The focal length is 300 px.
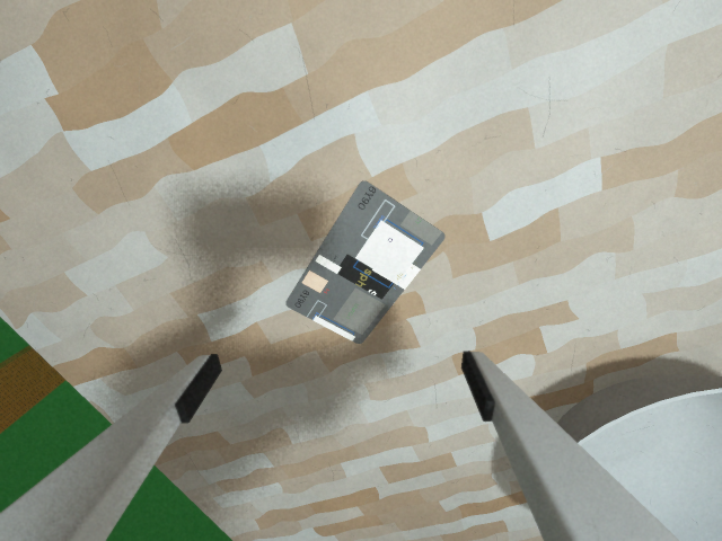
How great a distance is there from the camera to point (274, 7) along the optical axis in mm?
124

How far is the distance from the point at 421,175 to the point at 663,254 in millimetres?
142

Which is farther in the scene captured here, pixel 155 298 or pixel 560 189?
pixel 155 298

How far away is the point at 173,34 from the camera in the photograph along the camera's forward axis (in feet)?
0.418

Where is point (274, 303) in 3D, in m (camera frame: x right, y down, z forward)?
(-0.051, 0.020, 0.180)

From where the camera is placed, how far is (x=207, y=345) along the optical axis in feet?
0.631

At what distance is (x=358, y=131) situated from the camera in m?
0.142

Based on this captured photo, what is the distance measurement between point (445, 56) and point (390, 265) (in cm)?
9.9

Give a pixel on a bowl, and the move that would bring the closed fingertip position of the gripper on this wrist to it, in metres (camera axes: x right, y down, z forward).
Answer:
[660,446], offset (0.226, 0.102, 0.128)

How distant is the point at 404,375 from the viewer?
0.201m

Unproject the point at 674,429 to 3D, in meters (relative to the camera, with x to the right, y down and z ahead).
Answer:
(0.222, 0.113, 0.214)

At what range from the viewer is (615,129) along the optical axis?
141mm

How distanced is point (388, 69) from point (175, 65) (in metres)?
0.093

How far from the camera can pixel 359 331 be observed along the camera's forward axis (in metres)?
0.186

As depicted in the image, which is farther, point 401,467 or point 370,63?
point 401,467

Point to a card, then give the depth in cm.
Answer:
(363, 264), 16.8 cm

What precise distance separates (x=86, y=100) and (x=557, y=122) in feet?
0.709

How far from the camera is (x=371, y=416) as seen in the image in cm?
21.7

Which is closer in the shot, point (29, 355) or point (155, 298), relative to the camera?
point (155, 298)
